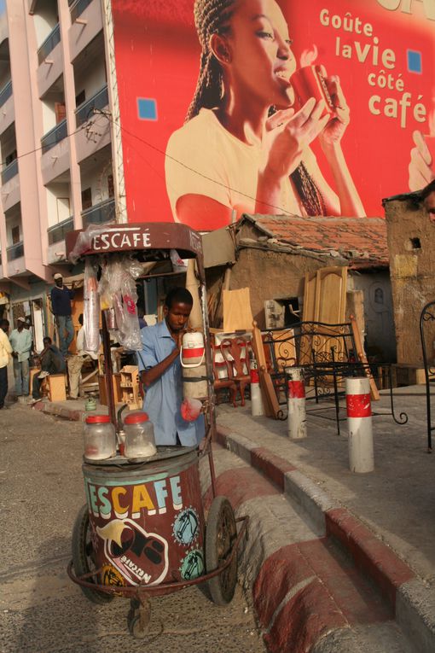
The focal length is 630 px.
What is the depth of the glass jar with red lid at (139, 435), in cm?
323.2
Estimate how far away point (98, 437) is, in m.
3.32
